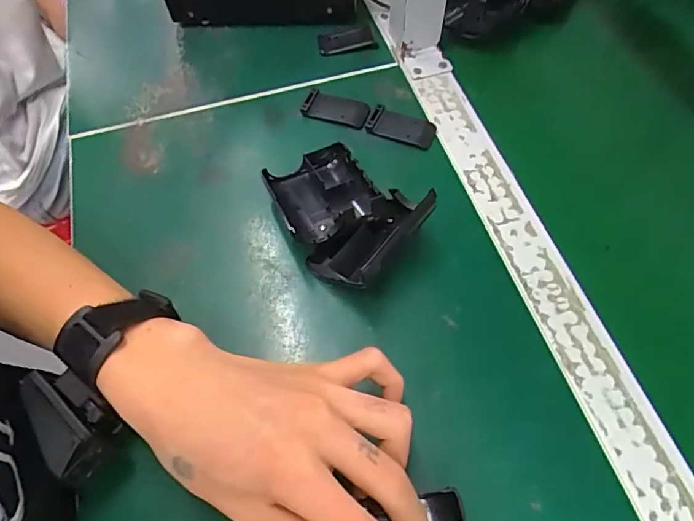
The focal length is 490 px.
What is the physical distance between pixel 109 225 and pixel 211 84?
0.163m

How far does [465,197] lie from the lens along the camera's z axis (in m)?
0.380

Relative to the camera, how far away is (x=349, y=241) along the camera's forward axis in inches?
12.94

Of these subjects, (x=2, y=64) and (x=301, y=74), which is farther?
(x=2, y=64)

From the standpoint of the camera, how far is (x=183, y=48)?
0.473 metres

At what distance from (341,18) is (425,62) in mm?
93

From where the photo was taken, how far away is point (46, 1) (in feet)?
2.207

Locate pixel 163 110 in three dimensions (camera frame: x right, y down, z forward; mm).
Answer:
(-164, -134, 434)

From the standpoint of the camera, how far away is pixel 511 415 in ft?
0.973

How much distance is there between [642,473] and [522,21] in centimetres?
41.1

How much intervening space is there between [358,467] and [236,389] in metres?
0.067

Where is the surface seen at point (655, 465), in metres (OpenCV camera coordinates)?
(0.176, 0.117, 0.281)

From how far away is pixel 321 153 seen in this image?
0.374m

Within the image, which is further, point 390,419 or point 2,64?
point 2,64

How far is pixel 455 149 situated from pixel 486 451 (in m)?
0.234

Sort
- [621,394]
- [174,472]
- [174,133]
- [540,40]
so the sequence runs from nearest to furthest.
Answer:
[174,472]
[621,394]
[174,133]
[540,40]

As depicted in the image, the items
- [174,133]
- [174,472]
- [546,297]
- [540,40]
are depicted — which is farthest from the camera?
[540,40]

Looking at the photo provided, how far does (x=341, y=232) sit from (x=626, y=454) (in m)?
0.216

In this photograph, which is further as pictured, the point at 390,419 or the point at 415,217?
the point at 415,217

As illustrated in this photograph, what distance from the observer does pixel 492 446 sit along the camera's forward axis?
0.945 ft

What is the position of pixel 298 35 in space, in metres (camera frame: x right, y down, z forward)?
(-0.048, -0.219, 0.476)

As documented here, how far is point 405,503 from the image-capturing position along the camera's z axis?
230 millimetres

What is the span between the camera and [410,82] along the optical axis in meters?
0.448
